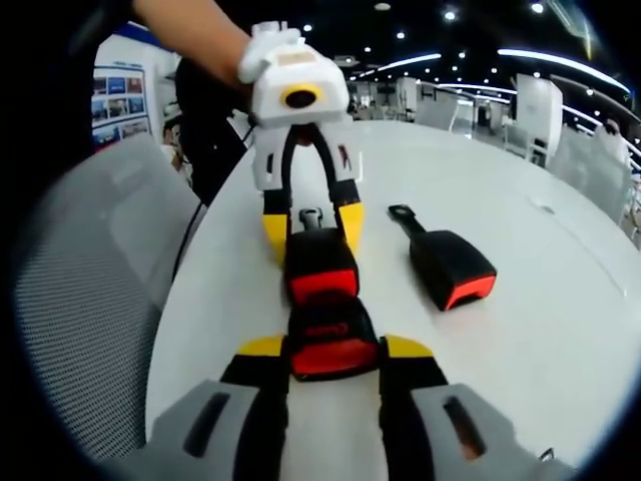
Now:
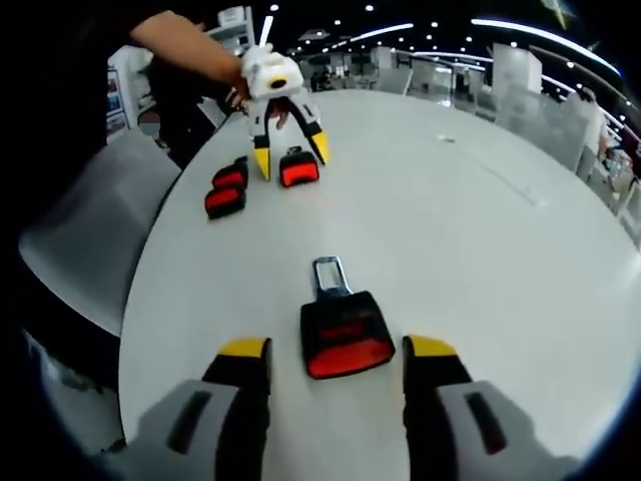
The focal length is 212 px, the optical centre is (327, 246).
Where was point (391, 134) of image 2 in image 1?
[492, 194]
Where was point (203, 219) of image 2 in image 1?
hidden
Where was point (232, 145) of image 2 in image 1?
hidden
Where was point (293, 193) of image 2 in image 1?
[453, 318]
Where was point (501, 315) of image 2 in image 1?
out of view
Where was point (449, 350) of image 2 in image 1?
on the gripper
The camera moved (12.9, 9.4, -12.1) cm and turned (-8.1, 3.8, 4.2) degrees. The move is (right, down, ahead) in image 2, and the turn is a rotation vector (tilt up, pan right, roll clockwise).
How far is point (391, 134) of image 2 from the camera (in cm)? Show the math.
Same point in image 1: (492, 194)
Lens distortion: too large to triangulate
Depth ~ 41.3 cm
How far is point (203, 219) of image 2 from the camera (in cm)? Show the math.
Same point in image 1: hidden, so can't triangulate
Depth ~ 24.7 cm
